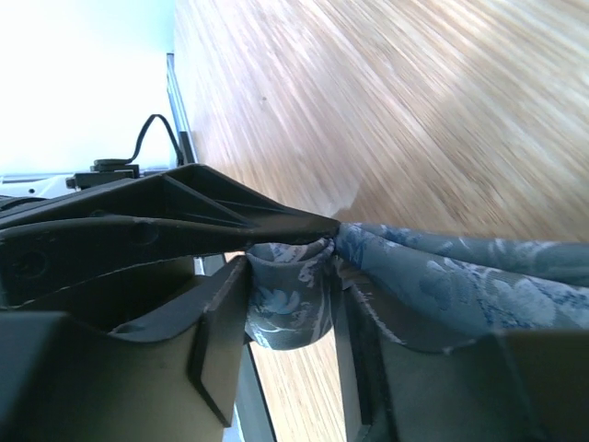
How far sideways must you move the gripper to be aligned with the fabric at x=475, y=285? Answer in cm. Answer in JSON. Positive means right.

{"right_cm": 4.7}

